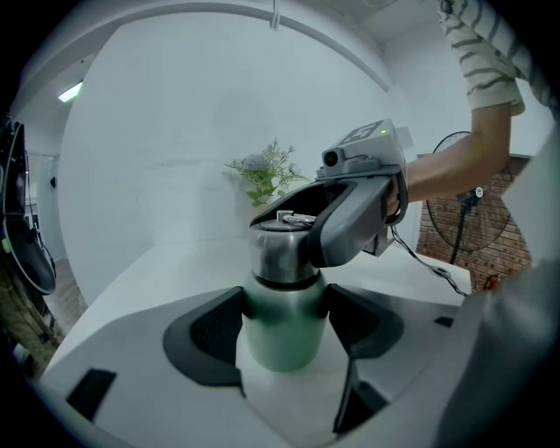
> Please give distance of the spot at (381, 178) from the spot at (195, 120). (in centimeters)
About 57.9 centimeters.
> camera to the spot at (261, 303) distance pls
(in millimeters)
About 90 millimeters.
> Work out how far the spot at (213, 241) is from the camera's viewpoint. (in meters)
About 0.443 meters.
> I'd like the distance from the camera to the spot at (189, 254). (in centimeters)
About 34.4 centimeters.
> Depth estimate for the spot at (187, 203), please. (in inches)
About 15.9 inches.
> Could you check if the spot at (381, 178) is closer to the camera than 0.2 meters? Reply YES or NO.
YES.
